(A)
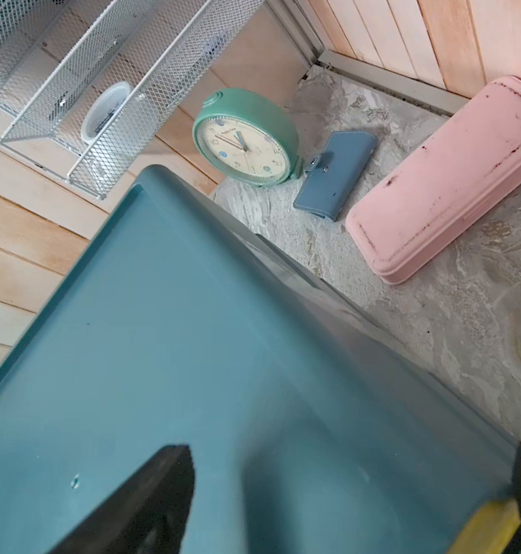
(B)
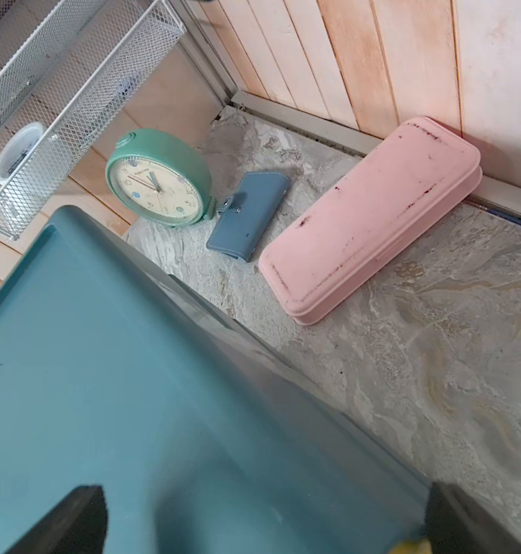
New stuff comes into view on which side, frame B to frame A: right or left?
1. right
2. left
2. left
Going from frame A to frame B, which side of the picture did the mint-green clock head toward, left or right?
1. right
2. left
2. left
